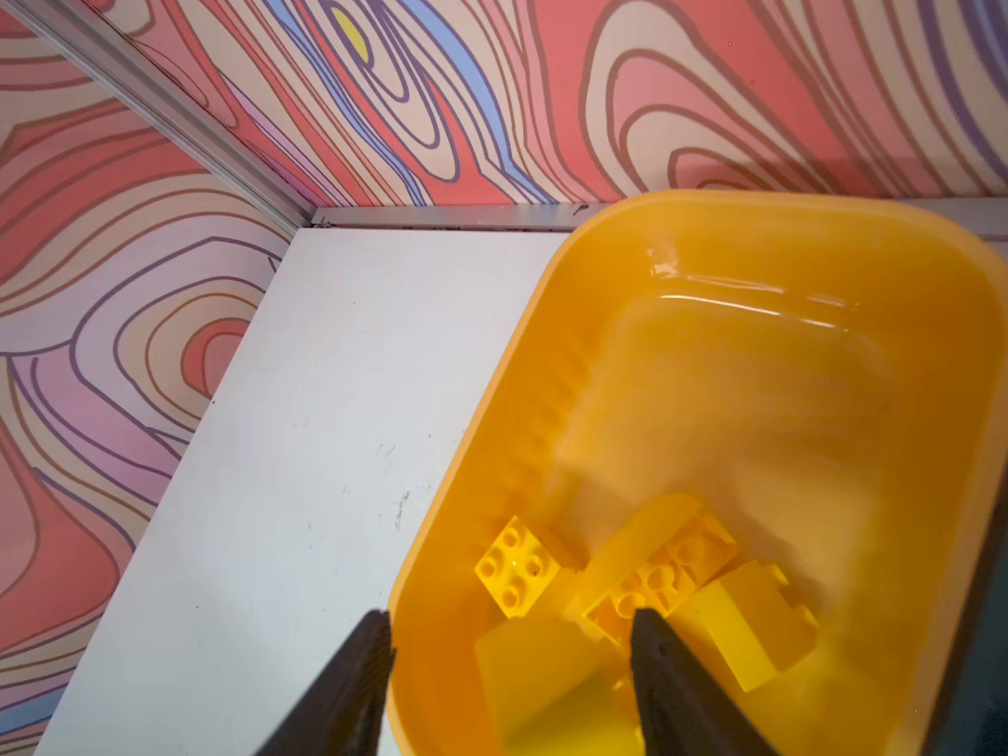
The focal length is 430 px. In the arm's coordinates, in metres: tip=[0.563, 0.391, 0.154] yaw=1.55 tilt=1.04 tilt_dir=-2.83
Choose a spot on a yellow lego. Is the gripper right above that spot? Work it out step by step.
Yellow lego: at (763, 633)
Spot straight below the gripper: (641, 629)
Offset right in the picture ≈ 0.049 m
Offset up in the picture ≈ -0.001 m
Picture right, in the arm's axes = (cos(yaw), sin(yaw)) = (cos(1.55), sin(1.55)) = (0.021, 1.000)
Picture up, in the arm's axes = (-sin(yaw), cos(yaw)) = (-1.000, 0.021)
Move = offset right · picture right + offset up · picture up = 0.049 · (0.021, 1.000) + (-0.001) · (-1.000, 0.021) = (0.002, 0.049) m
New position = tip + move = (0.563, 0.391) + (0.002, 0.049) = (0.565, 0.440) m
Length of the move = √(0.002² + 0.049²) = 0.049 m
Lined up (within 0.02 m)? 0.049 ≥ 0.02, so no
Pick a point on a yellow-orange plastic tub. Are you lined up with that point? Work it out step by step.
Yellow-orange plastic tub: at (772, 353)
Spot straight below the gripper: (641, 629)
Offset right in the picture ≈ 0.081 m
Offset up in the picture ≈ 0.110 m
Picture right, in the arm's axes = (cos(yaw), sin(yaw)) = (cos(1.55), sin(1.55)) = (0.021, 1.000)
Picture up, in the arm's axes = (-sin(yaw), cos(yaw)) = (-1.000, 0.021)
Move = offset right · picture right + offset up · picture up = 0.081 · (0.021, 1.000) + 0.110 · (-1.000, 0.021) = (-0.108, 0.083) m
New position = tip + move = (0.563, 0.391) + (-0.108, 0.083) = (0.455, 0.474) m
Length of the move = √((-0.108)² + 0.083²) = 0.136 m
Lined up (within 0.02 m)? 0.136 ≥ 0.02, so no
